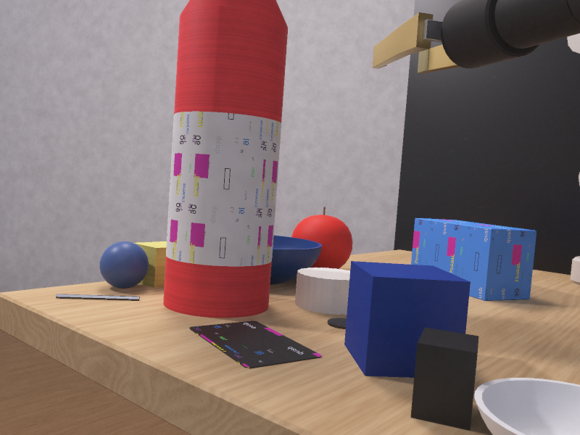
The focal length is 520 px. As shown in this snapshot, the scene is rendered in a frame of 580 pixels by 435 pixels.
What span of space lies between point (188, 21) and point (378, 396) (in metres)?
0.299

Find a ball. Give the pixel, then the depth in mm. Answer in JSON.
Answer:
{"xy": [124, 264], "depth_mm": 454}

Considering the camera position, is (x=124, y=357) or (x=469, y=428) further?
(x=124, y=357)

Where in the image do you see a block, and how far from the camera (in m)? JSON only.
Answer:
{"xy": [444, 378], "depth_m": 0.238}

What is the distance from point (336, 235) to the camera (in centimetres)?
61.3

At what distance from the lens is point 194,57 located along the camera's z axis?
39.0 cm

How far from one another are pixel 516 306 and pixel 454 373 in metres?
0.324

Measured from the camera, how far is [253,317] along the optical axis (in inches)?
15.90

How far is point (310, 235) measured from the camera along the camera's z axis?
61.3cm

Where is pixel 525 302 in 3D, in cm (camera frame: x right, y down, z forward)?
(24.7, 8.9, 54.4)

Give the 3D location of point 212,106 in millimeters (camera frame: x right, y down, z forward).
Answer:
(-58, -83, 386)

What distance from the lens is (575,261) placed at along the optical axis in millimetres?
698

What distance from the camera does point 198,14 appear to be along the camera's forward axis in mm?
388

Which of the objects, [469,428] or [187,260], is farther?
[187,260]

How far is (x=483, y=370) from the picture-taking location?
32.0cm

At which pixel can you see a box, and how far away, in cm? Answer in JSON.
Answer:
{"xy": [478, 255], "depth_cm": 54.5}

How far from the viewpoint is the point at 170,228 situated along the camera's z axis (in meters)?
0.412

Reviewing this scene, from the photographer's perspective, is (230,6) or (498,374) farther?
(230,6)

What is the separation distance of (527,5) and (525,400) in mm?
267

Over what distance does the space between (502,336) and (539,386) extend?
6.58 inches
